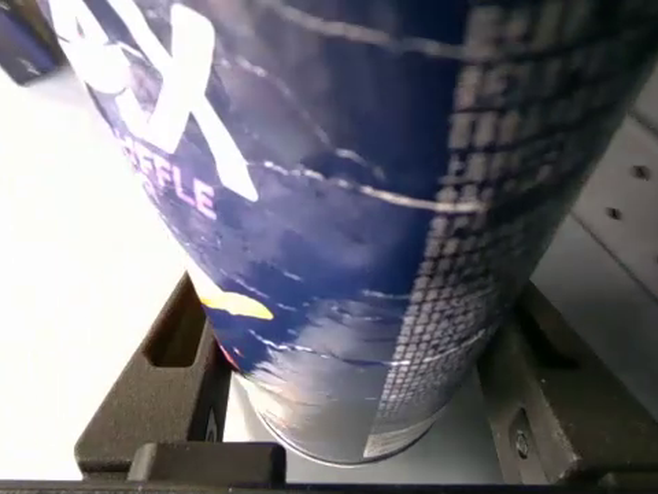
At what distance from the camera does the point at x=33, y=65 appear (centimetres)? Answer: 32.0 centimetres
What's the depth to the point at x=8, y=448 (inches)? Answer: 7.3 inches
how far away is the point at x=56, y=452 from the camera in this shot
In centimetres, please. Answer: 18.2 centimetres
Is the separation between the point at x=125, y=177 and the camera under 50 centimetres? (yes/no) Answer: Yes
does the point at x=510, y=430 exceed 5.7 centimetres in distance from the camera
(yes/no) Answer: Yes
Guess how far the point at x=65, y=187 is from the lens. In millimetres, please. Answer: 261 millimetres
